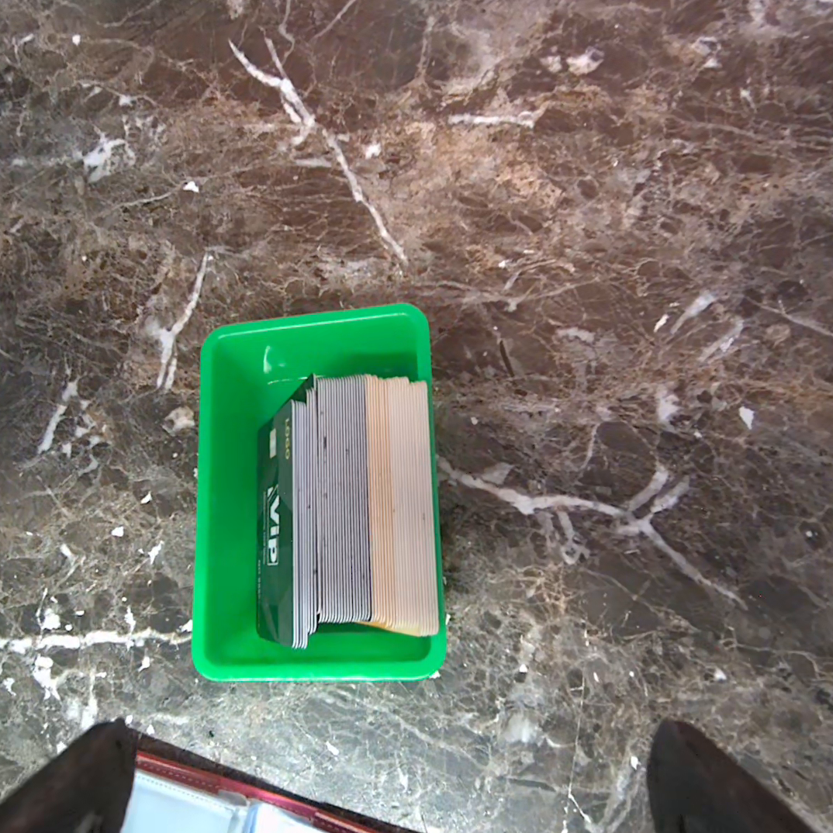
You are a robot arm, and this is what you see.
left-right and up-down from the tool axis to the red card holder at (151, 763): 10.0 cm left / 12.5 cm down
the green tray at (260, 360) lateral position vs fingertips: 5.3 cm left
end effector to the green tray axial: 16.2 cm
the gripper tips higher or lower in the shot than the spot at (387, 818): higher
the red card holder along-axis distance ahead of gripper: 8.4 cm
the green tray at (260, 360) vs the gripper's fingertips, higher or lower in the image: higher
